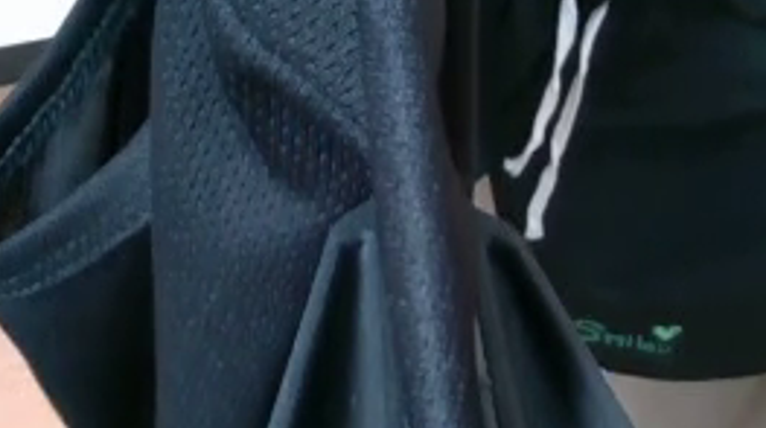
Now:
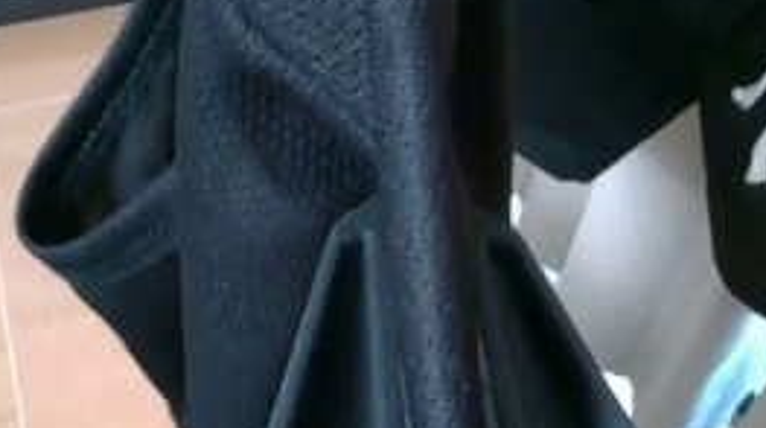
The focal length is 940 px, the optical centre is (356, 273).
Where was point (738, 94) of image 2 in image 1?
[508, 164]
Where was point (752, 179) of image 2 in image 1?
[530, 235]
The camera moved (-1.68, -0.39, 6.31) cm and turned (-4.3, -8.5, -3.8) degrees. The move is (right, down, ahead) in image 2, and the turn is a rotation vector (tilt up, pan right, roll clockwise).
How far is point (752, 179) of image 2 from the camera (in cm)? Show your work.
Same point in image 1: (530, 235)
Lens distortion: small
With the camera's turn undone = (530, 235) rotated by (4.3, 8.5, 3.8) degrees = (685, 178)
Disparity in x = 685 - 752 = -67 px
Pixels from centre = 685 - 356 = 329 px
Depth = (focal length × move right - pixels from centre × move ahead) / disparity = (940 × (-1.68) - 329 × 6.31) / (-67) = (-1579.2 - 2075.99) / (-67) = -3655.19 / (-67) = 54.6 cm
